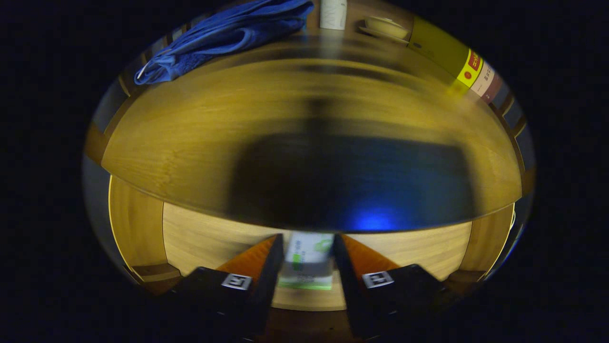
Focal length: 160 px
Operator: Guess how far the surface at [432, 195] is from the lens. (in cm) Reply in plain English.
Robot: The z-distance from the camera to the surface at [432, 195] is 10.8 cm.
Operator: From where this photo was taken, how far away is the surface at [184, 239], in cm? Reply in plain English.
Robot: From where the picture was taken, the surface at [184, 239] is about 14.4 cm away.
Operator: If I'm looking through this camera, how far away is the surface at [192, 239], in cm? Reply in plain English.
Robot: Seen from the camera, the surface at [192, 239] lies at a depth of 14.5 cm.
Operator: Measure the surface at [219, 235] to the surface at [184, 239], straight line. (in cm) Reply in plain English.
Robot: The distance of the surface at [219, 235] from the surface at [184, 239] is about 7.1 cm.
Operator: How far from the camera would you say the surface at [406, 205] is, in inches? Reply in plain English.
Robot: From where the picture was taken, the surface at [406, 205] is about 4.2 in away.
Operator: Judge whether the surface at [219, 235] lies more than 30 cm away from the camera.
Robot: no
